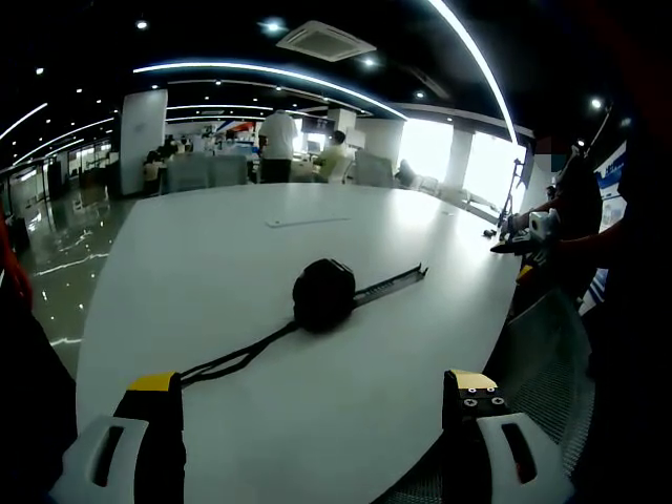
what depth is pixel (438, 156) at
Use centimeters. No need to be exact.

The camera is 478cm from pixel (438, 156).

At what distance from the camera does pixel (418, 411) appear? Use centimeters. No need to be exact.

Approximately 20cm.

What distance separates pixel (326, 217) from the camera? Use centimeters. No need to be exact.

I'd estimate 70cm.

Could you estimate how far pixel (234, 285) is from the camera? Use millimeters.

Estimated at 354mm.

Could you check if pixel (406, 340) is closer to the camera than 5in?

no

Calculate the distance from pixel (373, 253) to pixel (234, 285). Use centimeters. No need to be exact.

Approximately 32cm.

